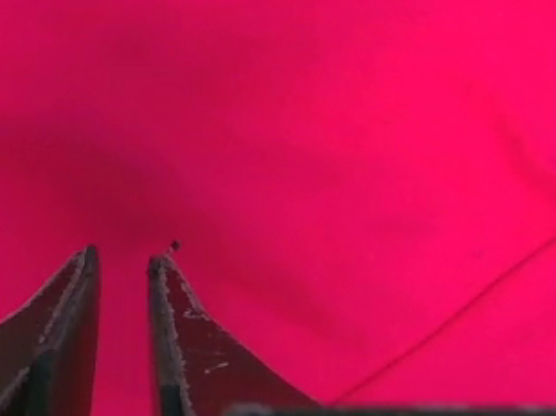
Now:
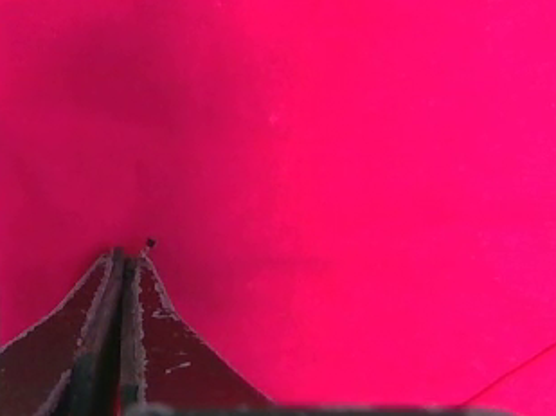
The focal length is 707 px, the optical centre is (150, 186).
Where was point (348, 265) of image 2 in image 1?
hidden
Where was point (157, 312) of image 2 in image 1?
on the gripper
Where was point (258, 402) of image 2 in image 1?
on the gripper
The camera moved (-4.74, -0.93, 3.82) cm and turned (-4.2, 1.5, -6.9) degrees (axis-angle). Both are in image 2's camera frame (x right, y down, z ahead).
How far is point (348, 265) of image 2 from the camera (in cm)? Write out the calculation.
Same point in image 1: hidden, so can't triangulate
Depth: about 16.1 cm
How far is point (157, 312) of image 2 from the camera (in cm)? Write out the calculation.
Same point in image 1: it moves with the camera, so can't triangulate
Depth: about 10.7 cm
